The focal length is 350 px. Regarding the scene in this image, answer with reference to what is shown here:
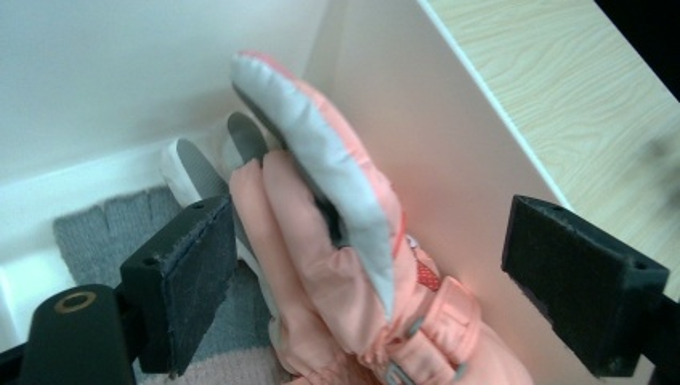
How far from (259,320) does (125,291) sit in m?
0.16

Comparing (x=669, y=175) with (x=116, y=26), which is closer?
(x=116, y=26)

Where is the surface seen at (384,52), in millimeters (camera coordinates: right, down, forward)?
(24, -76, 188)

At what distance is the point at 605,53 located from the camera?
0.49 meters

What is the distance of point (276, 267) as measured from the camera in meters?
0.17

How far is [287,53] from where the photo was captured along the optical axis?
228 millimetres

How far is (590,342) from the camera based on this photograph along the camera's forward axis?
0.07 m

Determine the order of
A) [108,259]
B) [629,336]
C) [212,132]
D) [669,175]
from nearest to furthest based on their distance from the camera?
[629,336], [108,259], [212,132], [669,175]

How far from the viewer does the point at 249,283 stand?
0.22 meters

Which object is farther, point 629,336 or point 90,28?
point 90,28

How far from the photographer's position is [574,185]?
14.31 inches

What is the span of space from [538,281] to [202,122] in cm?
23.1

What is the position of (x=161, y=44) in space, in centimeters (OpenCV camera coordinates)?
(-9.6, -8.0, 18.5)

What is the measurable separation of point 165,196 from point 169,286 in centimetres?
18.3

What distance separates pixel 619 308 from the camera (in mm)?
64

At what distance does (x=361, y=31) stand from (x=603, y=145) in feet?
1.21

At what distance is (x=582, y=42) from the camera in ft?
1.58

